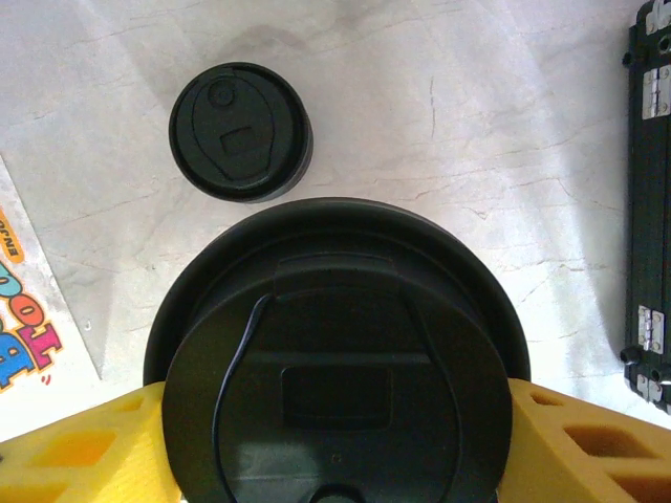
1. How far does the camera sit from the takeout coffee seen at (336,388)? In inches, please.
3.1 inches, roughly.
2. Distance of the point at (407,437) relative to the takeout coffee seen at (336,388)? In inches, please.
approx 0.7 inches
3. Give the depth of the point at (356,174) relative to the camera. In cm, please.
Roughly 32.1 centimetres from the viewpoint.
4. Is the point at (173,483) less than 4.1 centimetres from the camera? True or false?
false
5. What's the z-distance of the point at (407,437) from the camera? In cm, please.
Around 7.9 centimetres.
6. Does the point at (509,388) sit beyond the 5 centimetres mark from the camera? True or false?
true
